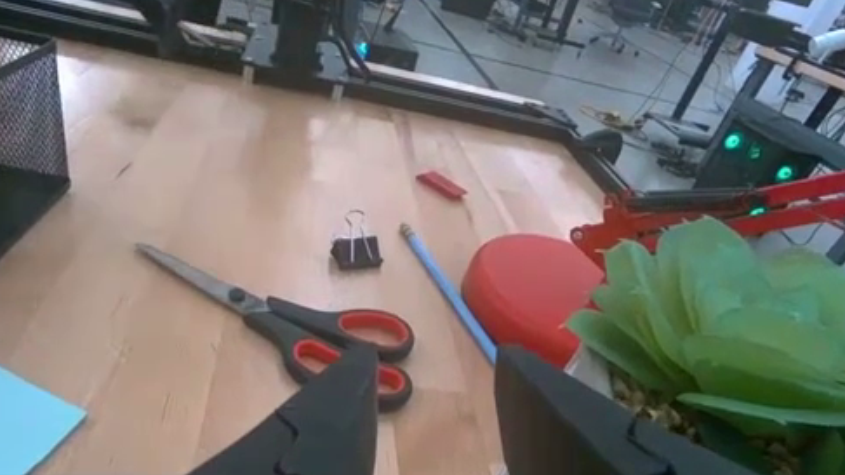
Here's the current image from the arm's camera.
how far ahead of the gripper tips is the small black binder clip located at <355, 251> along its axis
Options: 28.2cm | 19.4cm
28.2cm
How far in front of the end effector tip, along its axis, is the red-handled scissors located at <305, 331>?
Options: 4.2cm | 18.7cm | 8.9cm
18.7cm
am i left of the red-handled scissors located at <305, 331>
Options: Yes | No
No
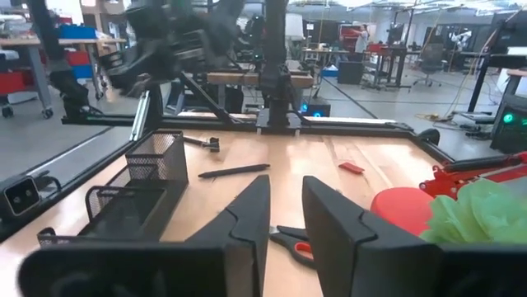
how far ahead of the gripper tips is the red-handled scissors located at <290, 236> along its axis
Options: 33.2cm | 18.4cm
18.4cm
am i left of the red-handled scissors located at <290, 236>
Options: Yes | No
Yes
